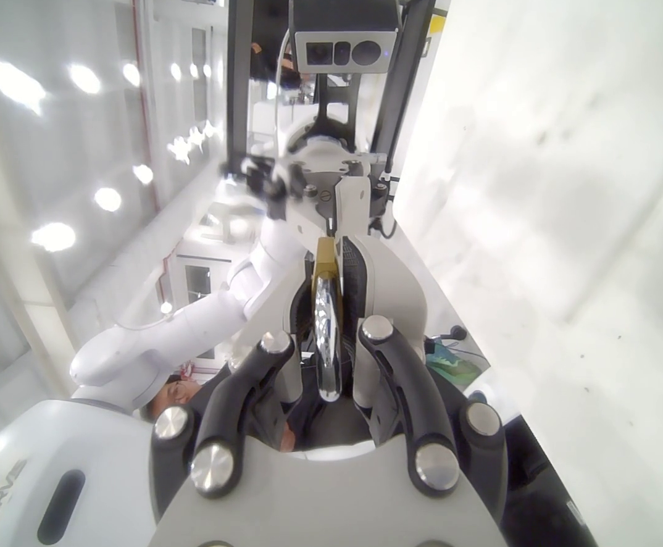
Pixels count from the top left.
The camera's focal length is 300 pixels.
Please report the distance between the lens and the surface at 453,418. ~7.5 centimeters.
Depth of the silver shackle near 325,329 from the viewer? ~10.1 centimeters.
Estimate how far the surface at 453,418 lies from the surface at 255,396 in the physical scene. ~5.1 centimeters.
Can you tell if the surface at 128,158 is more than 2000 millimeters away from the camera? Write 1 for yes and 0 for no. 1
